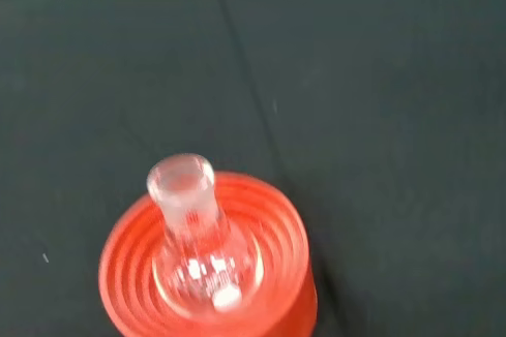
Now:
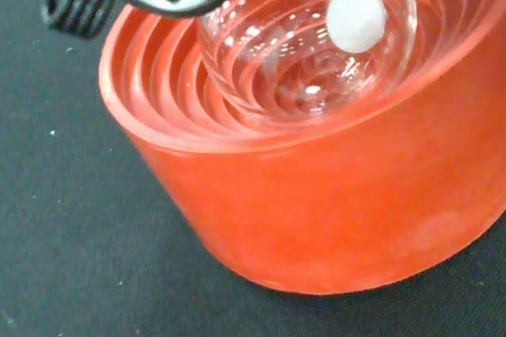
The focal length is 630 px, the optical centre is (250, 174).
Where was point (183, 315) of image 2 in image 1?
out of view
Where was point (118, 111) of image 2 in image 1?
[112, 312]
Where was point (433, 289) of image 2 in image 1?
out of view
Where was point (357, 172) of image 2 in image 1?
out of view
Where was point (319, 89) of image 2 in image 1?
[210, 308]
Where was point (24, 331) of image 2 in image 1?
out of view
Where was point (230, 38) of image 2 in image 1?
[170, 278]
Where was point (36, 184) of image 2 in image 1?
[38, 300]
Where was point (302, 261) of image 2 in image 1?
out of view
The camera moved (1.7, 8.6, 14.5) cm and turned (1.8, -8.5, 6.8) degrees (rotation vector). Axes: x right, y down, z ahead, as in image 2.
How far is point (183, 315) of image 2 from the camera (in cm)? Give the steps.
In image 1: out of view, so can't triangulate
Depth by eye ≈ 15.8 cm
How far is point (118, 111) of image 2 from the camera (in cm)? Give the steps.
In image 1: (112, 312)
Lens distortion: small
Without the rotation = (112, 312) rotated by (-1.8, 8.5, -6.8) degrees = (225, 340)
Shift in y = 340 - 111 = 229 px
Pixels from centre = 340 - 174 = 166 px
Depth = (focal length × move down - pixels from centre × move ahead) / shift = (630 × 8.6 - 166 × 14.5) / 229 = (5418 - 2407) / 229 = 3011 / 229 = 13.1 cm
